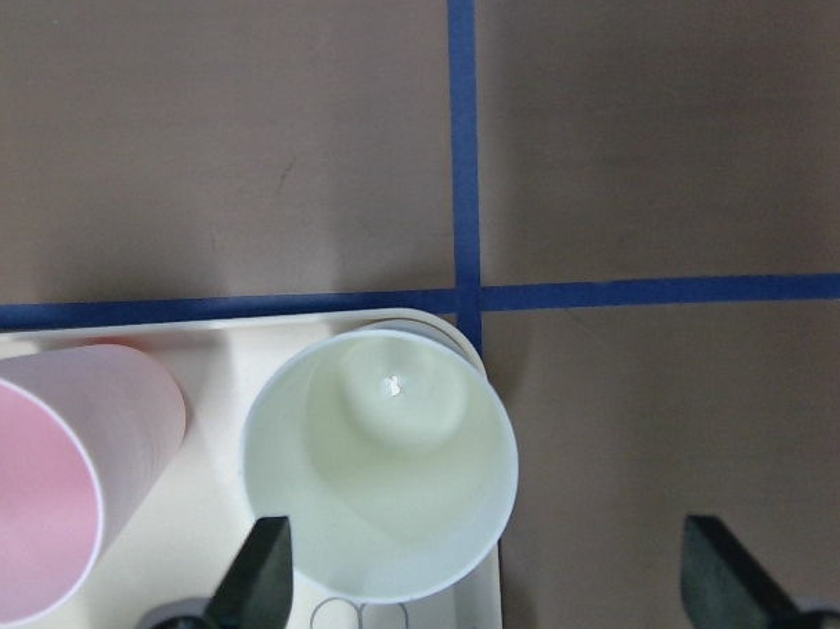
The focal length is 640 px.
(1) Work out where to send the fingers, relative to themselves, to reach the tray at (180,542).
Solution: left 12.2cm, then down 5.5cm, then forward 9.9cm
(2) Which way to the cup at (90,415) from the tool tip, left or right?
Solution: left
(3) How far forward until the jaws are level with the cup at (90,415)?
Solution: 2.8cm
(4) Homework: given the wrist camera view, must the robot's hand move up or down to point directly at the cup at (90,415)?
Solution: up
